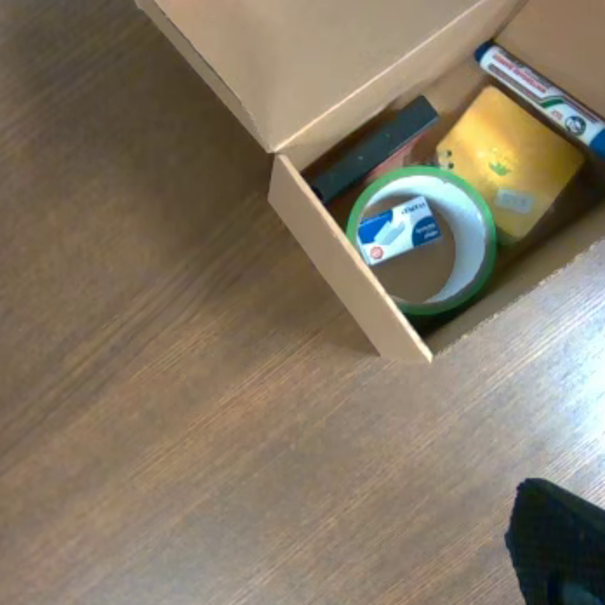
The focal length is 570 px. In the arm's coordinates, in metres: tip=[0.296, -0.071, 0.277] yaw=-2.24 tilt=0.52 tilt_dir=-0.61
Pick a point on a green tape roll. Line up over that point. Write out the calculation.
Green tape roll: at (477, 247)
Spot straight below the gripper: (257, 385)
Offset right in the image ≈ 0.134 m
Offset up in the image ≈ 0.088 m
Image right, in the arm's axes = (cos(yaw), sin(yaw)) = (cos(-2.24), sin(-2.24)) = (-0.620, -0.784)
Image up, in the arm's axes = (-sin(yaw), cos(yaw)) = (0.784, -0.620)
Move = offset right × image right + offset up × image up = 0.134 × (-0.620, -0.784) + 0.088 × (0.784, -0.620) = (-0.014, -0.160) m
New position = tip + move = (0.296, -0.071) + (-0.014, -0.160) = (0.282, -0.231) m
Distance to move = √((-0.014)² + (-0.160)²) = 0.161 m
Lined up before the move (within 0.02 m)? 0.161 ≥ 0.02, so no
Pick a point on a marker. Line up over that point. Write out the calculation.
Marker: at (555, 106)
Spot straight below the gripper: (257, 385)
Offset right in the image ≈ 0.184 m
Offset up in the image ≈ 0.178 m
Image right, in the arm's axes = (cos(yaw), sin(yaw)) = (cos(-2.24), sin(-2.24)) = (-0.620, -0.784)
Image up, in the arm's axes = (-sin(yaw), cos(yaw)) = (0.784, -0.620)
Move = offset right × image right + offset up × image up = 0.184 × (-0.620, -0.784) + 0.178 × (0.784, -0.620) = (0.025, -0.255) m
New position = tip + move = (0.296, -0.071) + (0.025, -0.255) = (0.321, -0.326) m
Distance to move = √(0.025² + (-0.255)²) = 0.256 m
Lined up before the move (within 0.02 m)? 0.256 ≥ 0.02, so no
